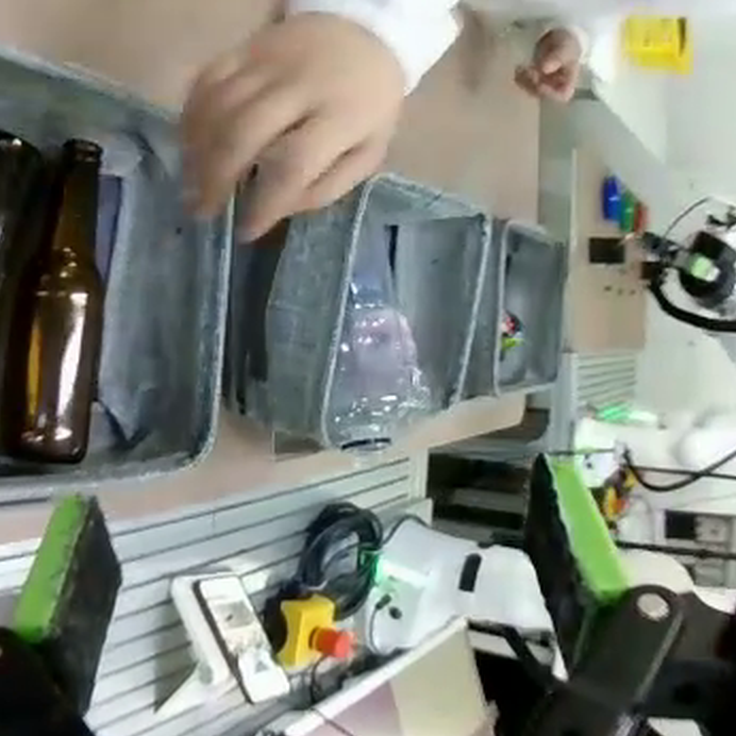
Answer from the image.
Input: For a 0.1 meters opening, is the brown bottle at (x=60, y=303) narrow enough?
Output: Yep.
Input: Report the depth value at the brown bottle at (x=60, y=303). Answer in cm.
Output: 44 centimeters.
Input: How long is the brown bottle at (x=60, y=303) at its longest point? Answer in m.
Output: 0.19 meters.
